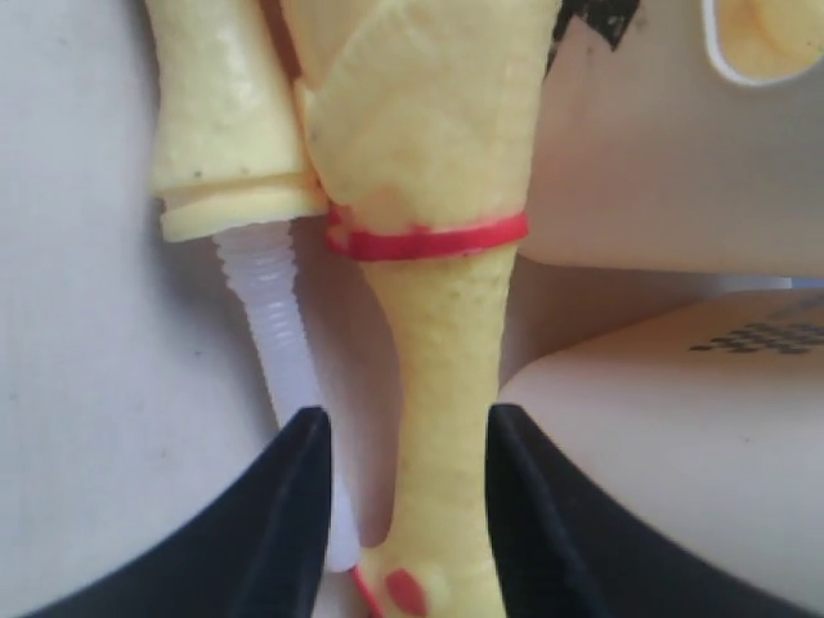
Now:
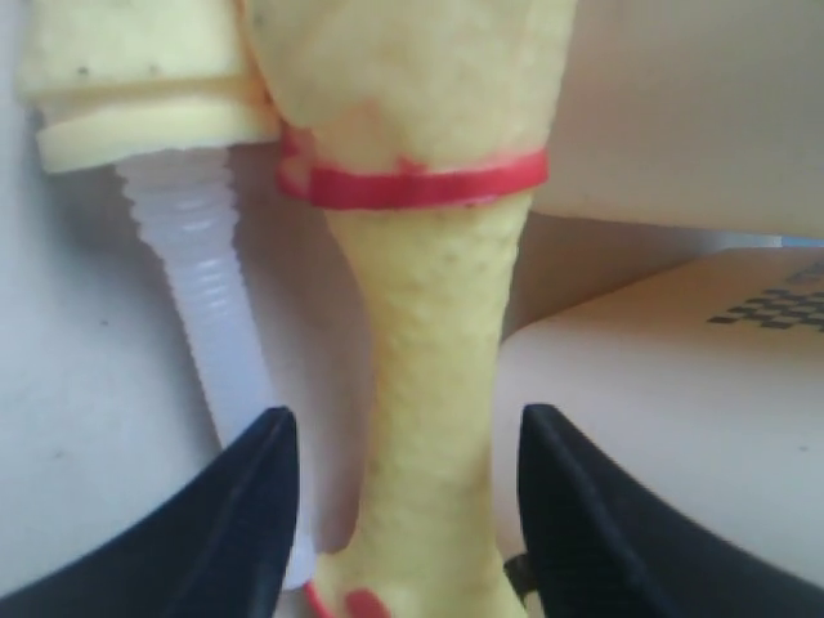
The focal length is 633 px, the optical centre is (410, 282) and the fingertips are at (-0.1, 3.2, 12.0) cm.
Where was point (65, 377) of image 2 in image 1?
[169, 394]
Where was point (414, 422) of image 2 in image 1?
[433, 425]
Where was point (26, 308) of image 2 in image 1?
[145, 341]
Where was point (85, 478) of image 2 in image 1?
[180, 473]
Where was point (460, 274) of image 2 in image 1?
[462, 307]
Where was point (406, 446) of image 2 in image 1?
[428, 444]
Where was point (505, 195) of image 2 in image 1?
[492, 246]
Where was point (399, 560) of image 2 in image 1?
[428, 542]
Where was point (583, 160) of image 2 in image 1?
[570, 219]
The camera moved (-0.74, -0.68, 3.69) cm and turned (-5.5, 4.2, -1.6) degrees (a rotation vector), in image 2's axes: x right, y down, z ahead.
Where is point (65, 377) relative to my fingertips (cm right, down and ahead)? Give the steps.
Same point in image 1: (169, 394)
Lens distortion: small
Corrected for the turn = (169, 394) rotated by (5.5, -4.2, 1.6) degrees = (115, 327)
Parallax in x = 115 - 65 = 50 px
Pixels from centre = 115 - 410 = -295 px
Depth = (focal length × move right - pixels from centre × move ahead) / parallax = (633 × (-0.74) - (-295) × 3.69) / 50 = (-468.42 - (-1088.55)) / 50 = 620.13 / 50 = 12.4 cm
Right of the camera = (x - centre x) × depth / focal length = (65 - 410) × 12.4 / 633 = -6.8 cm
Down from the camera = (y - centre y) × depth / focal length = (377 - 282) × 12.4 / 633 = 1.9 cm
Offset = (right, down, depth) - fingertips = (-6.8, 1.9, 12.4) - (-0.1, 3.2, 12.0) = (-6.7, -1.3, 0.4) cm
Would the fingertips close on that exact spot? no
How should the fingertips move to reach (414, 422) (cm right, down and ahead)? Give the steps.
Same point in image 1: (433, 425)
Lens distortion: small
Corrected for the turn = (433, 425) rotated by (5.5, -4.2, 1.6) degrees = (383, 362)
Parallax in y = 362 - 422 = -60 px
Pixels from centre = 362 - 282 = 80 px
Depth = (focal length × move down - pixels from centre × move ahead) / parallax = (633 × (-0.68) - 80 × 3.69) / (-60) = (-430.44 - 295.2) / (-60) = -725.64 / (-60) = 12.1 cm
Right of the camera = (x - centre x) × depth / focal length = (414 - 410) × 12.1 / 633 = 0.1 cm
Down from the camera = (y - centre y) × depth / focal length = (422 - 282) × 12.1 / 633 = 2.7 cm
Offset = (right, down, depth) - fingertips = (0.1, 2.7, 12.1) - (-0.1, 3.2, 12.0) = (0.2, -0.5, 0.1) cm
Would the fingertips close on that exact spot? yes
